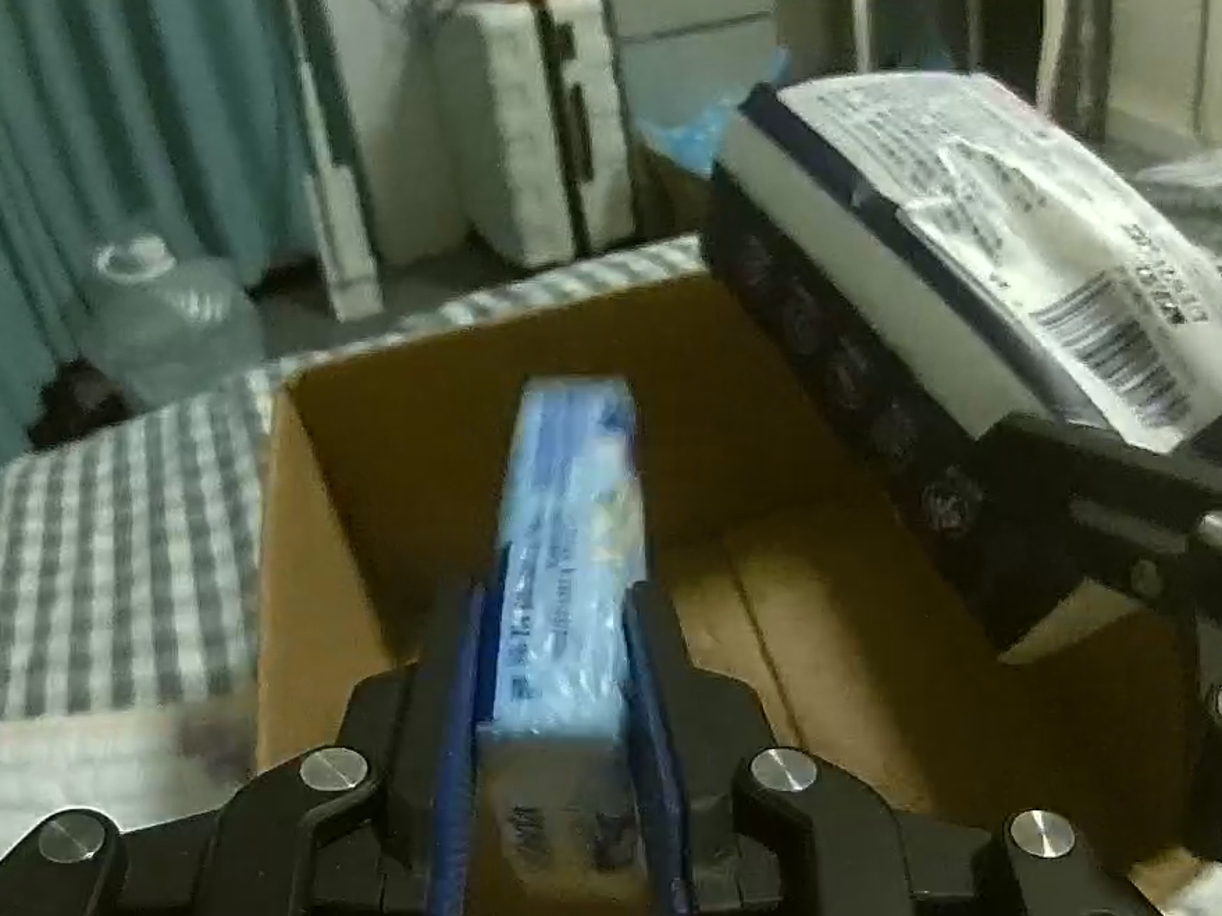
### If this image were rotated a full 360 degrees, on which side of the navy pack at (993,292) would the light blue tissue pack at (570,555) be, left or right?
(1) left
(2) right
(1)

### For an arm entering from the right edge of the camera's view, which of the light blue tissue pack at (570,555) or the navy pack at (993,292) is first in line?
(1) the light blue tissue pack
(2) the navy pack
(2)

